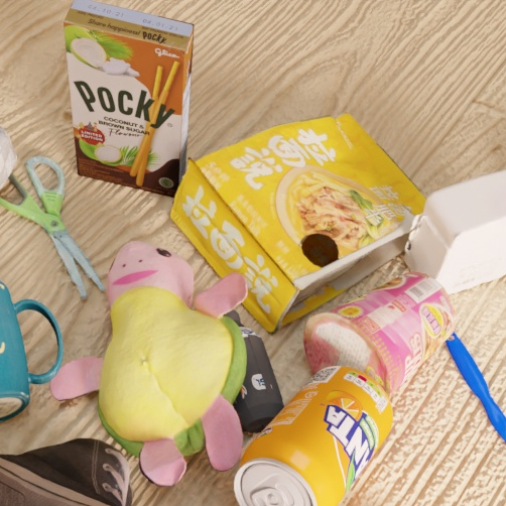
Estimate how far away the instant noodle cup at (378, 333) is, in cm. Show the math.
Opposite edges: (310, 371), (452, 307)
Actual size: about 13.4 cm
Apparent size = sqrt((452 - 310)^2 + (371 - 307)^2) = 156 px
Focal length: about 920 px
Distance from the camera = focal length * actual size / apparent size = 920 * 13.4 / 156 = 79.0 cm
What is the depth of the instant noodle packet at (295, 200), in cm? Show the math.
Opposite edges: (214, 271), (374, 140)
Actual size: about 19.5 cm
Apparent size = sqrt((374 - 214)^2 + (271 - 140)^2) = 207 px
Distance from the camera = focal length * actual size / apparent size = 920 * 19.5 / 207 = 86.7 cm
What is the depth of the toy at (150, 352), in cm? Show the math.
Opposite edges: (150, 243), (150, 481)
Actual size: about 19.6 cm
Apparent size = 481 - 243 = 238 px
Distance from the camera = focal length * actual size / apparent size = 920 * 19.6 / 238 = 75.8 cm
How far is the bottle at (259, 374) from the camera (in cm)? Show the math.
Opposite edges: (230, 311), (265, 426)
Actual size: about 10.3 cm
Apparent size = sqrt((265 - 230)^2 + (426 - 311)^2) = 120 px
Distance from the camera = focal length * actual size / apparent size = 920 * 10.3 / 120 = 79.0 cm
